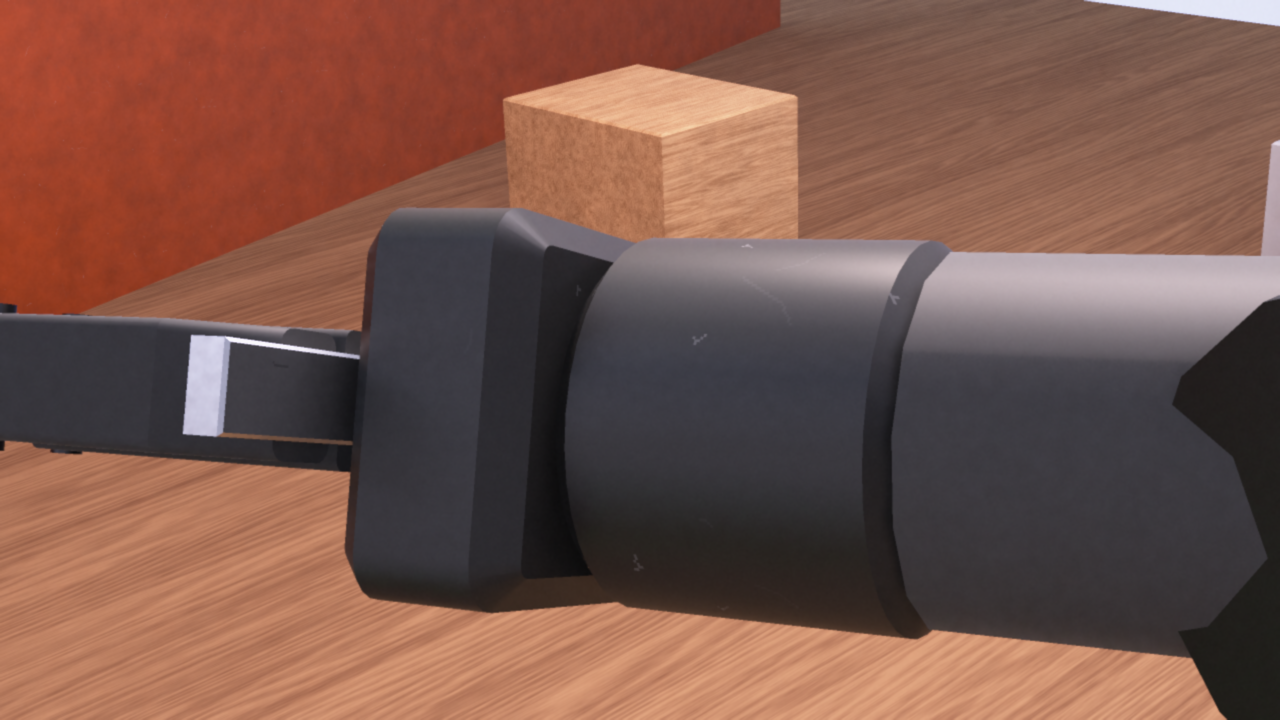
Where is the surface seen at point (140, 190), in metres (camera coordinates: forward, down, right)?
(3.522, -0.329, -0.971)

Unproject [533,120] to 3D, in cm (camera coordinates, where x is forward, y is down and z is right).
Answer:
(321.9, -42.6, -18.9)

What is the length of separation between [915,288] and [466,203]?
3830 millimetres

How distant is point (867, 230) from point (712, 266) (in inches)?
139.16

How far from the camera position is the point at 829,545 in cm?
21.3

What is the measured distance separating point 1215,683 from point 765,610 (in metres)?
0.06

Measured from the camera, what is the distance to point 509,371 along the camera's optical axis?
0.733 feet

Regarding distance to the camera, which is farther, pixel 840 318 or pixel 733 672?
pixel 733 672

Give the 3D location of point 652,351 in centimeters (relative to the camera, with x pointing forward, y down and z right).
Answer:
(22.3, -0.1, 0.2)

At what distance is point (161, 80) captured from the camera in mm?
3519

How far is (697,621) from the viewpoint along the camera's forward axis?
2296mm

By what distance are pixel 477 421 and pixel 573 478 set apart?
0.047 ft

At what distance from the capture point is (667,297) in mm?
227

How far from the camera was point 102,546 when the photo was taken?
8.368 feet

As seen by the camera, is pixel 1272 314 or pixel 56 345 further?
pixel 56 345

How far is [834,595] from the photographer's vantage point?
0.716 feet

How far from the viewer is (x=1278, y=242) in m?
3.00

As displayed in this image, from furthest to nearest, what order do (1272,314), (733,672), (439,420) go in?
(733,672) → (439,420) → (1272,314)

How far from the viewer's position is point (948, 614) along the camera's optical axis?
21.7 cm

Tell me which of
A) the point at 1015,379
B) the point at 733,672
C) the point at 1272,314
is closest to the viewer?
the point at 1272,314

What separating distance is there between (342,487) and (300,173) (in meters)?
1.37

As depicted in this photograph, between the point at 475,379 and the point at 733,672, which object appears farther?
the point at 733,672

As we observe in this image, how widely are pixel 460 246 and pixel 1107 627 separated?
9.0 centimetres
